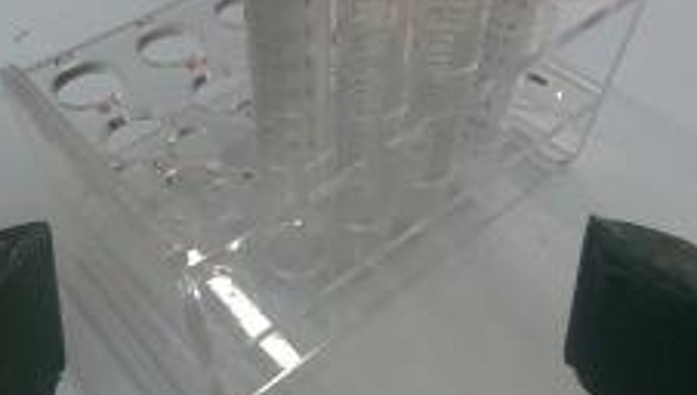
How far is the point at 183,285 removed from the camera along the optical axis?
12.4cm

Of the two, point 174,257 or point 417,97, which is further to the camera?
point 417,97

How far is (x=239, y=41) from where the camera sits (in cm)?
17.4

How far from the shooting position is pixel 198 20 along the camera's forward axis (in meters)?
0.18

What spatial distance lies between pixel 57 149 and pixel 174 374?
0.07 metres

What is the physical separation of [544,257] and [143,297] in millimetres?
126

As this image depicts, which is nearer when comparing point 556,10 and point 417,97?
point 417,97

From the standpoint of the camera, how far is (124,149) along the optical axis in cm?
14.7

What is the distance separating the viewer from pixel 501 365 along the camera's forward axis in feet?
0.63

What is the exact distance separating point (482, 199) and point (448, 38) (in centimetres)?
8.4

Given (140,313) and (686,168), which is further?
(686,168)

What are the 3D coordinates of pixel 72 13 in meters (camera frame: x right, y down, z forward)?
(-0.126, -0.084, 0.302)

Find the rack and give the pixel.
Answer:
(232, 344)

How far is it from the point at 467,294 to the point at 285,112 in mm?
96

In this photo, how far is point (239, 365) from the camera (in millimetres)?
185

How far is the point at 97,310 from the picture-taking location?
19.7 cm

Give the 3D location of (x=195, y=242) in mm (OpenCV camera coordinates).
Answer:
(-30, 9, 130)

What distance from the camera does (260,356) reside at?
0.19m
